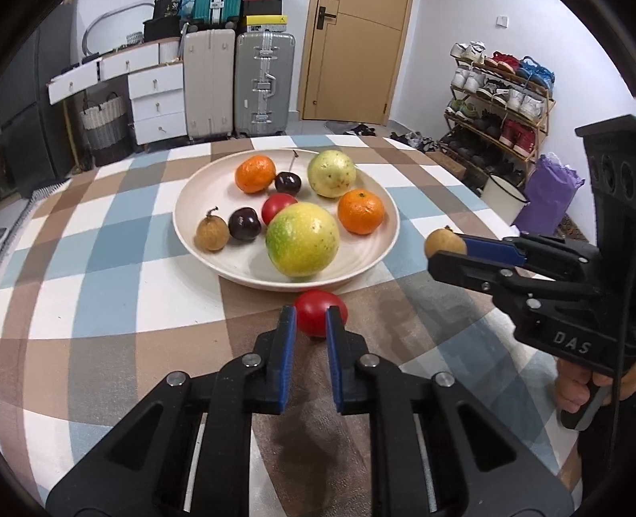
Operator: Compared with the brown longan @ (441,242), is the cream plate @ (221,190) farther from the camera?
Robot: yes
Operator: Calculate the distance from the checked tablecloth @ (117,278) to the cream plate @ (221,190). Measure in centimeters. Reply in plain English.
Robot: A string stretched from the checked tablecloth @ (117,278) to the cream plate @ (221,190) would measure 16.1 centimetres.
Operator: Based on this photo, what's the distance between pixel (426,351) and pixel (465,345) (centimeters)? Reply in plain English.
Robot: From pixel (426,351) to pixel (465,345) it is 4.5 centimetres.
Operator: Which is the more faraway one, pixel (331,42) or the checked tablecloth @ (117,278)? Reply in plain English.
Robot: Of pixel (331,42) and the checked tablecloth @ (117,278), the one with the larger depth is pixel (331,42).
